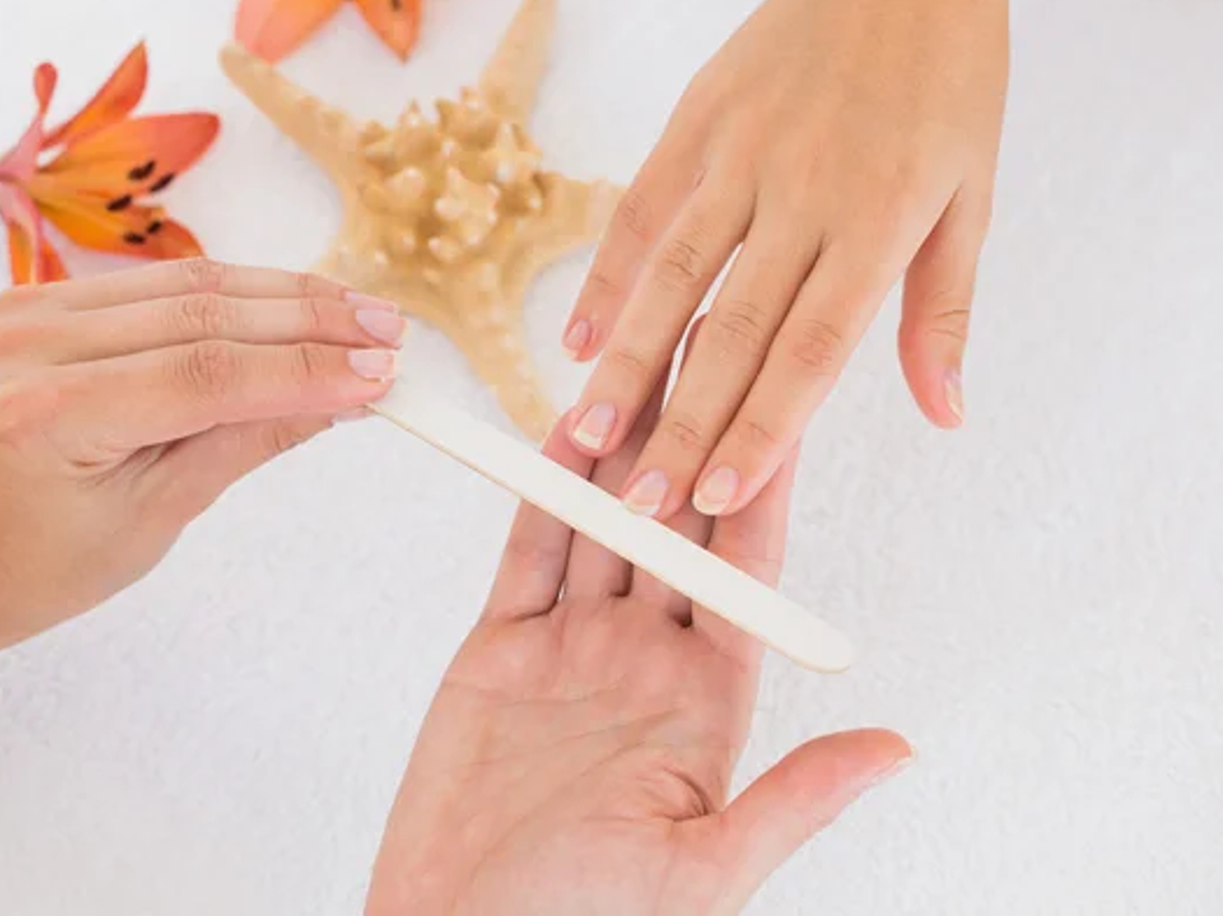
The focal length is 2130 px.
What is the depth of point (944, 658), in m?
0.64
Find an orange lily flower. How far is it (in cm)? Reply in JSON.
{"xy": [92, 175], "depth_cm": 67.9}
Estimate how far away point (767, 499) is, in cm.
54.0
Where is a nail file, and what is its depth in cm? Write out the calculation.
Position in the image: (623, 530)
Endpoints: (390, 395), (851, 660)
Size in pixels = sqrt((851 - 390)^2 + (660 - 395)^2) = 532 px
Actual size ≈ 12.7 cm
Depth = focal length * actual size / size in pixels = 2130 * 12.7 / 532 = 50.8 cm
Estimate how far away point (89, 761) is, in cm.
63.3
